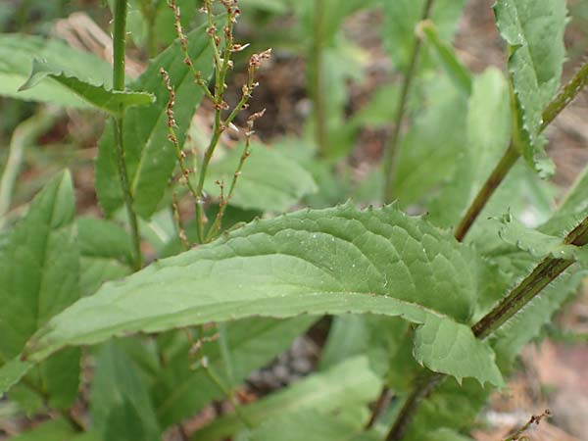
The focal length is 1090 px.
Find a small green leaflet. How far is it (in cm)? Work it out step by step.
Pixel: (298, 282)
Edge pixels: (31, 341), (478, 270)
Span in pixels = √((478 - 31)² + (341 - 270)²) = 453 px
Real span ≈ 8.5 cm
Distance = focal length · real span / span in pixels = 1090 · 8.5 / 453 = 20.5 cm
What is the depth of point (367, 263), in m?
0.21
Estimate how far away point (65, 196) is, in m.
0.25
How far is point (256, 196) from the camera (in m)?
0.27
